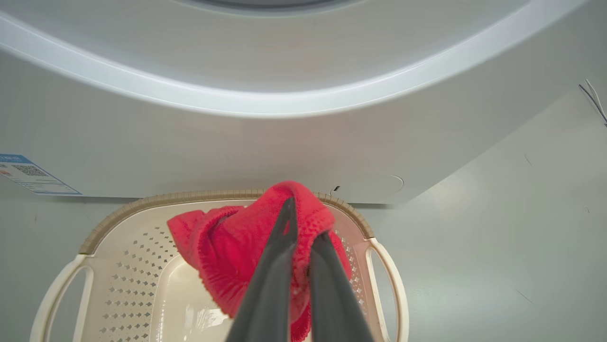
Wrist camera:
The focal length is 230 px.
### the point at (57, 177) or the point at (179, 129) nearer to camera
the point at (179, 129)

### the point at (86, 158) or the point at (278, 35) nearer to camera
the point at (278, 35)

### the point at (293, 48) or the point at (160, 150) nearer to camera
the point at (293, 48)

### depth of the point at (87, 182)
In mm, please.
266 millimetres

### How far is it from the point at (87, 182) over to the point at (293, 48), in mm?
286 millimetres

